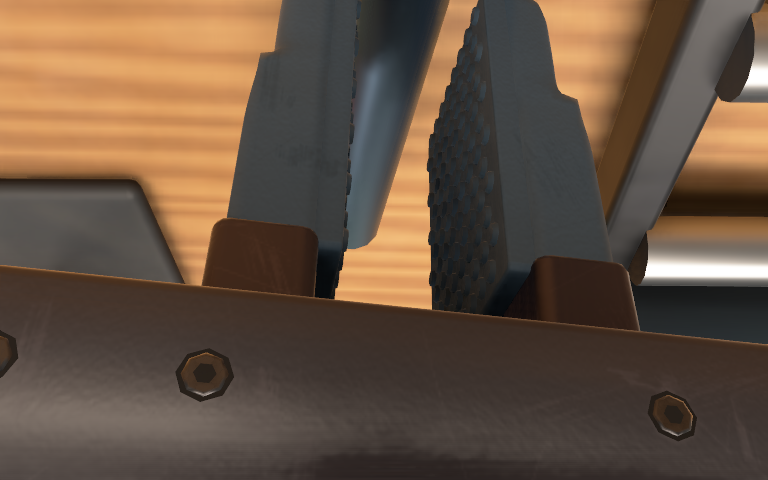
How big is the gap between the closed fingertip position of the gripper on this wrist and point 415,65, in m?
0.012

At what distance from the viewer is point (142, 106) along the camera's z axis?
0.703 feet

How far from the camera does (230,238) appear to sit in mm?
77

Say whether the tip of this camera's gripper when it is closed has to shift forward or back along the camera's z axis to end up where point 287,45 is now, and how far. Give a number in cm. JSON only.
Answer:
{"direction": "back", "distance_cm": 3.0}

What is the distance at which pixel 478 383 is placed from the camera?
67 mm

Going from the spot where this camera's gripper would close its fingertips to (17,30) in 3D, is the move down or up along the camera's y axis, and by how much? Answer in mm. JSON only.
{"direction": "up", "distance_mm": 25}

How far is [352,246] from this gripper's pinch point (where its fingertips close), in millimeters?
88

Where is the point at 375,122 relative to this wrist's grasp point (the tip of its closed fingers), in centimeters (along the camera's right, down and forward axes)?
(-0.4, 0.5, 2.6)

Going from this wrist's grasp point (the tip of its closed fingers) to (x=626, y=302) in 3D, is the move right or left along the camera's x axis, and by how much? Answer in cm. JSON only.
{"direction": "right", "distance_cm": 2.5}

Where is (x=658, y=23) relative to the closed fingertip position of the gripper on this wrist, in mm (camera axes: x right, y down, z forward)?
(64, -22, 49)

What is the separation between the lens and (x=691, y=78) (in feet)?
0.566

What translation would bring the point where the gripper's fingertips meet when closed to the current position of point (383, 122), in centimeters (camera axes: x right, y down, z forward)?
(-0.3, 0.5, 2.6)

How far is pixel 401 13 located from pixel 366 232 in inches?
3.40

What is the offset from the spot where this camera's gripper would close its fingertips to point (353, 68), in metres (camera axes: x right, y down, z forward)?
(-0.007, 0.007, -0.029)

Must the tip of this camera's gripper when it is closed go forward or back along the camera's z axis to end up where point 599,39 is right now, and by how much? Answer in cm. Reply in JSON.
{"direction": "forward", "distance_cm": 6.3}

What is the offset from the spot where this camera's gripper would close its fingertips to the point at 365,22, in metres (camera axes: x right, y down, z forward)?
(-0.006, -0.009, 0.002)

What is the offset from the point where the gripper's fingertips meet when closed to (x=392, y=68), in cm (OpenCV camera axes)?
(-0.1, -0.2, 1.0)

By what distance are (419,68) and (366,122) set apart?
0.019 meters

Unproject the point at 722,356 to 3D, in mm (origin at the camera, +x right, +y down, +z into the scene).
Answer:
(34, 12, 74)
